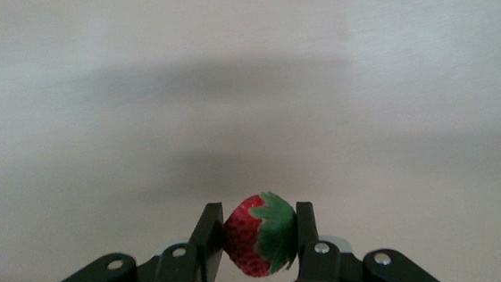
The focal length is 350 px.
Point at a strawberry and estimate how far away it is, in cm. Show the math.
Location: (259, 235)
Opposite edges: (260, 194), (260, 277)
Size in pixels = 277 - 194 = 83 px
Physical size: about 3.3 cm
Distance = focal length * physical size / size in pixels = 350 * 3.3 / 83 = 13.9 cm
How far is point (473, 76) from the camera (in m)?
0.263
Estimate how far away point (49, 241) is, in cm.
30.5
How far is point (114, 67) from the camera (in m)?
0.287
